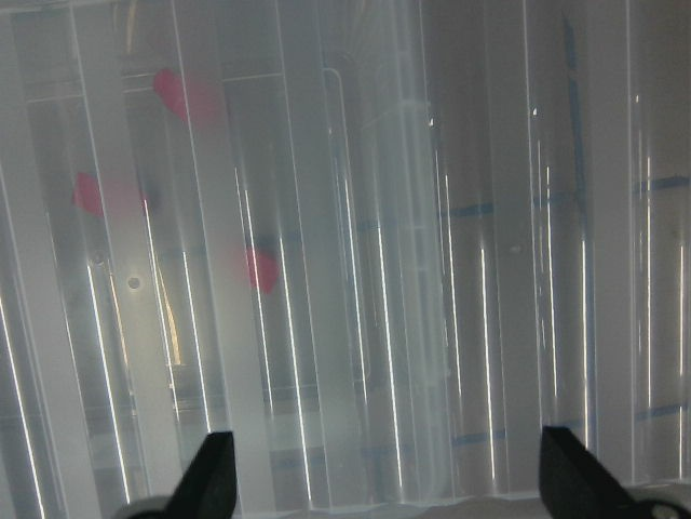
closer to camera (pixel (478, 270) vs pixel (543, 452)):
pixel (543, 452)
distance camera to pixel (582, 181) (centimetres):
49.2
pixel (461, 415) range from camera (centimetres):
52.3
